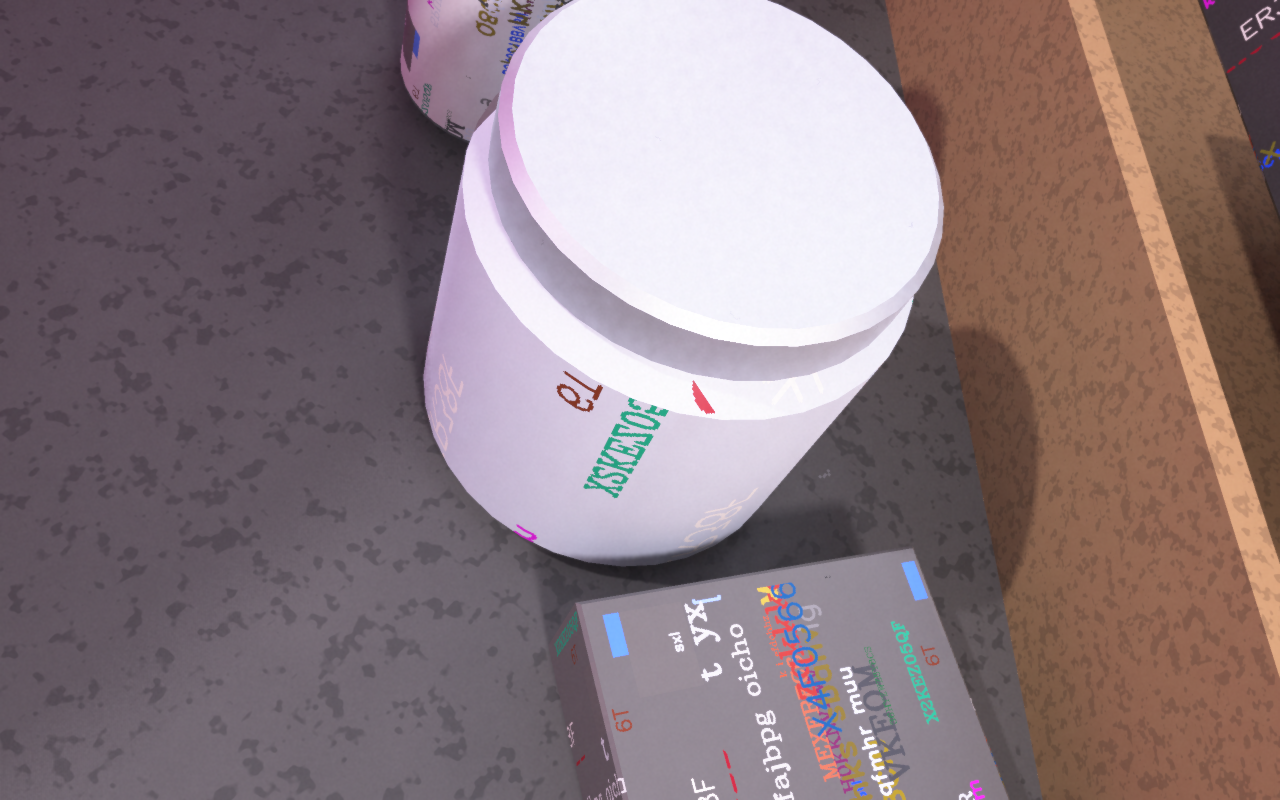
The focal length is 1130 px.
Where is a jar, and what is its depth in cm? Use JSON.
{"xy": [670, 270], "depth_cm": 17.7}
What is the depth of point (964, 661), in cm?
26.5
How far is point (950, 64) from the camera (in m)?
0.33
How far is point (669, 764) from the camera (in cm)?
20.6
